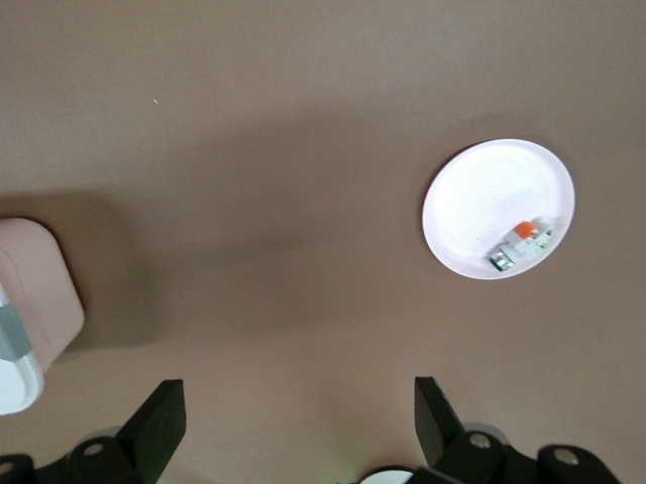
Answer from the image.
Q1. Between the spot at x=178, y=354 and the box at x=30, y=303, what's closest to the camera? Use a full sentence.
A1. When the spot at x=178, y=354 and the box at x=30, y=303 are compared by distance to the camera, the closer is the box at x=30, y=303.

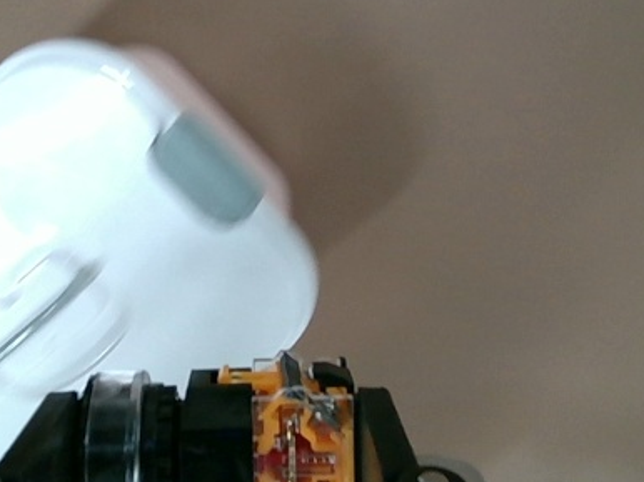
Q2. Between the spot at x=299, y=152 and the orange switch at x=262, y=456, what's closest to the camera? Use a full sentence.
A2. When the spot at x=299, y=152 and the orange switch at x=262, y=456 are compared by distance to the camera, the closer is the orange switch at x=262, y=456.

